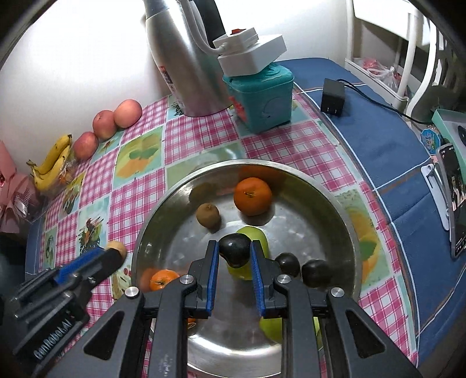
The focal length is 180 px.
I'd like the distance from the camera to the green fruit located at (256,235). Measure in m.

Roughly 0.156m

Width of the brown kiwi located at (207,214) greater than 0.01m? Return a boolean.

True

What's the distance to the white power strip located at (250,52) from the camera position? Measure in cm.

Roughly 14.3cm

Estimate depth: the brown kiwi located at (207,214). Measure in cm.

Roughly 18.8cm

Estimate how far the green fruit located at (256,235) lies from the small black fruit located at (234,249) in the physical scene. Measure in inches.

Roughly 1.6in

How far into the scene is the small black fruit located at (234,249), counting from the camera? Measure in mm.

Roughly 121mm

